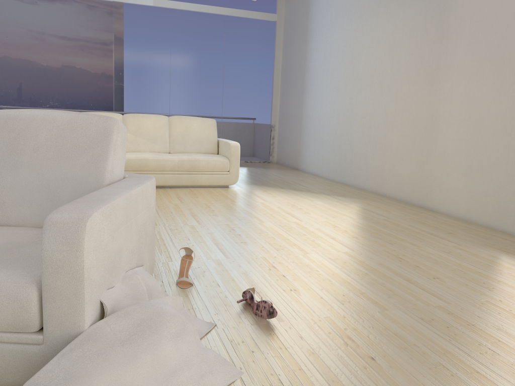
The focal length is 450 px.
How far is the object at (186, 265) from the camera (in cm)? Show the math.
Opposite edges: (186, 247), (184, 288)
Physical size ≈ 22.1 cm
Size in the image = √((186 − 184)² + (288 − 247)²) = 41 px
Distance from the camera = focal length × physical size ÷ size in the image = 450 × 22.1 ÷ 41 = 242.6 cm
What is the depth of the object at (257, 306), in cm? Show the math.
Opposite edges: (242, 293), (276, 316)
Physical size ≈ 18.7 cm
Size in the image = √((276 − 242)² + (316 − 293)²) = 41 px
Distance from the camera = focal length × physical size ÷ size in the image = 450 × 18.7 ÷ 41 = 205.2 cm
